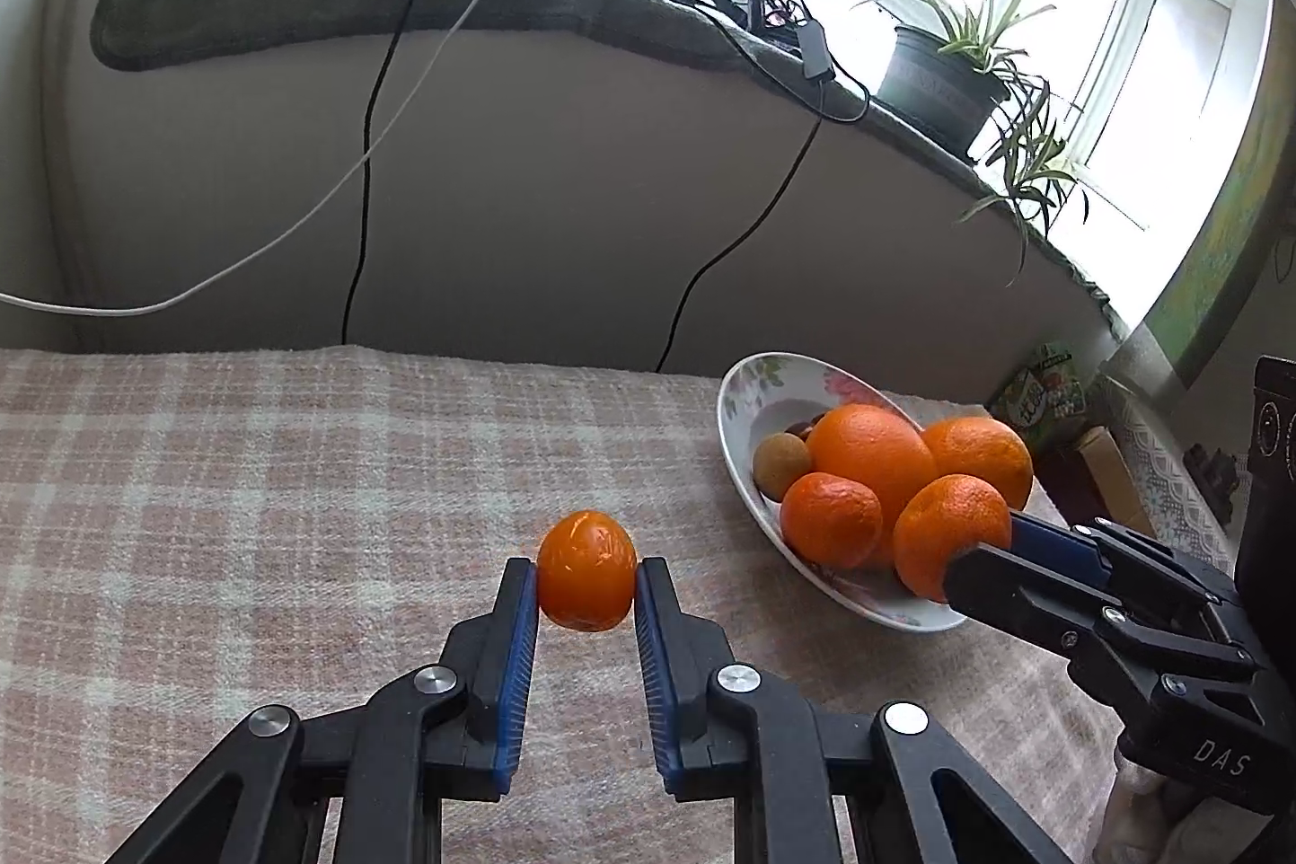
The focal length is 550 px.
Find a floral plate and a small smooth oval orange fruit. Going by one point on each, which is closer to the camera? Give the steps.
Floral plate: at (769, 392), depth ≈ 28.8 cm
Small smooth oval orange fruit: at (585, 559), depth ≈ 11.6 cm
Compare the depths: 11.6 < 28.8
Answer: small smooth oval orange fruit
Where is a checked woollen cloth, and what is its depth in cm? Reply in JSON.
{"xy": [126, 551], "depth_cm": 14.1}
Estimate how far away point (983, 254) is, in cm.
49.4
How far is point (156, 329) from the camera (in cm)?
32.3
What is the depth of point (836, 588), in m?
0.194
